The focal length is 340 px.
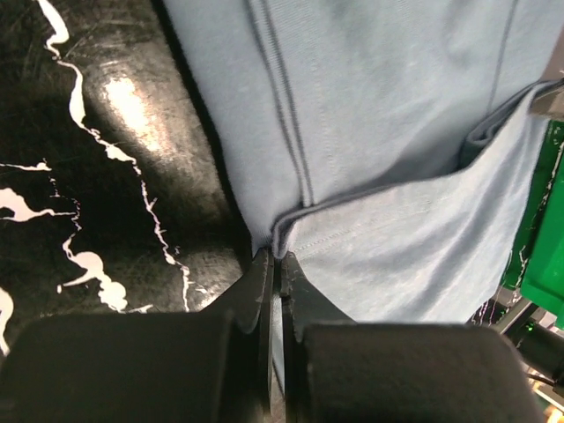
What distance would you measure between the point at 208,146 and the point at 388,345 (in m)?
0.104

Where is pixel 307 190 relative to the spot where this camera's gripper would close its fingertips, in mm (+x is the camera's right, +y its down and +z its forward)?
(12, -30, 4)

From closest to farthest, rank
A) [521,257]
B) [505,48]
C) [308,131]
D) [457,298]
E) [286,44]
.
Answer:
[286,44]
[308,131]
[505,48]
[457,298]
[521,257]

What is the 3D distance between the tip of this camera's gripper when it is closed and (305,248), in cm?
1.7

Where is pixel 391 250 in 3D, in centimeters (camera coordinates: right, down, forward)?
(6.3, 2.1, 20.0)

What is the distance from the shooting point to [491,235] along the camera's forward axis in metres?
0.270

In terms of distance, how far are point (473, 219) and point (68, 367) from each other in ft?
0.879

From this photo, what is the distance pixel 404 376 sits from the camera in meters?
0.030

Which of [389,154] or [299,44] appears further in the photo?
[389,154]

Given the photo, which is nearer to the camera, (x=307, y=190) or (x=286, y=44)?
(x=286, y=44)

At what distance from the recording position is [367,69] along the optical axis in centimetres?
14.6

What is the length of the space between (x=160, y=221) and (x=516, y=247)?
15.84 inches

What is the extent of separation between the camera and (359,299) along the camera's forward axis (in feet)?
0.650

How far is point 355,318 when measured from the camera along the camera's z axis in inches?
8.03

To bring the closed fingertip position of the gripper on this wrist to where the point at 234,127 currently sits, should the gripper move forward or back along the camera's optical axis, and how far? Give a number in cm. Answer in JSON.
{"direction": "back", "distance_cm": 2.7}

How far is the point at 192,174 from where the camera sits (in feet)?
0.405

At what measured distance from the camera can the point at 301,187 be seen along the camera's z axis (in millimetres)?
151

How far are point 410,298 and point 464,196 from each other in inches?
2.98

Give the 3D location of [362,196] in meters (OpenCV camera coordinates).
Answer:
(0.039, -0.009, 0.171)

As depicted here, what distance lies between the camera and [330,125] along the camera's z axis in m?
0.147

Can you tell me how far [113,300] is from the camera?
12.4 cm

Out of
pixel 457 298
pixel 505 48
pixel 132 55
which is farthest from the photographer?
pixel 457 298

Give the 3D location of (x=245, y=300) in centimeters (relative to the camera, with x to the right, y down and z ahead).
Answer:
(-1.0, 2.2, 8.8)

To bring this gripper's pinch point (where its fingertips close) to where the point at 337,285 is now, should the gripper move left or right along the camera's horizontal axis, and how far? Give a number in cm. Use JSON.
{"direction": "right", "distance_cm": 3.1}

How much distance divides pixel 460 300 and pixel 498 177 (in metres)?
0.108

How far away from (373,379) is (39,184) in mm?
105

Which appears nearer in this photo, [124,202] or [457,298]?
[124,202]
